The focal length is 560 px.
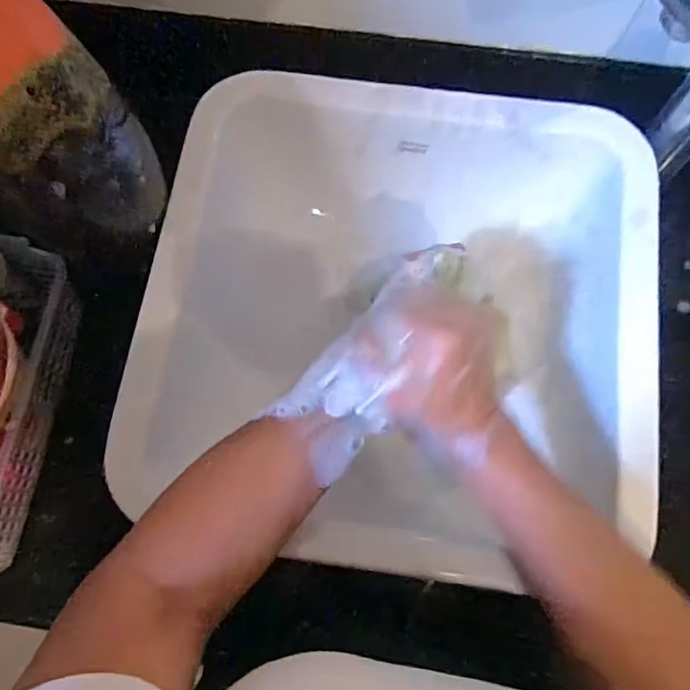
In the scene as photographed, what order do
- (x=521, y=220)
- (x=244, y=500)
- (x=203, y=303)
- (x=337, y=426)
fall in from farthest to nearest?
(x=521, y=220) > (x=203, y=303) > (x=337, y=426) > (x=244, y=500)

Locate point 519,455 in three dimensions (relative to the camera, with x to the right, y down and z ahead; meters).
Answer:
(0.109, 0.069, 0.351)

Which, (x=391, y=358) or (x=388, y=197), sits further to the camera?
(x=388, y=197)

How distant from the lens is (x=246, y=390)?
513 mm

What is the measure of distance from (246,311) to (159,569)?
27.1 cm

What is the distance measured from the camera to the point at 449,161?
52.0 cm

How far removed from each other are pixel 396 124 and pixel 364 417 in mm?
286

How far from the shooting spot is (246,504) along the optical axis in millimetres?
314

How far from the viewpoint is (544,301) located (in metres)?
0.519

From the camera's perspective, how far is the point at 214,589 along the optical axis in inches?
11.62

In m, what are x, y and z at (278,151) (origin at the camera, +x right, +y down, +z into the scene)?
(-0.058, -0.169, 0.496)

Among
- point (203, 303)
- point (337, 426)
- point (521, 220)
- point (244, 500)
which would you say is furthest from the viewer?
point (521, 220)

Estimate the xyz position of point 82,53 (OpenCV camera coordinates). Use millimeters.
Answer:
(-160, -177, 343)

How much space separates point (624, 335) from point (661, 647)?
0.221m

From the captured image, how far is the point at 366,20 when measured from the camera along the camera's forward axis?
1.744 feet

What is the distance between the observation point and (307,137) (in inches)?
19.76

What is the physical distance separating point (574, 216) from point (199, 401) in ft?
1.217

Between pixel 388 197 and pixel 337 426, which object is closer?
pixel 337 426

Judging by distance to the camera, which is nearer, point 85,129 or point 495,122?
point 85,129

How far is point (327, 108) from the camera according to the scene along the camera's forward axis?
493 millimetres

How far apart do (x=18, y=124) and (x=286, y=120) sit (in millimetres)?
225

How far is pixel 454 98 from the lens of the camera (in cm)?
48.2

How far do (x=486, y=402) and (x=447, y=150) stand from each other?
0.886 feet
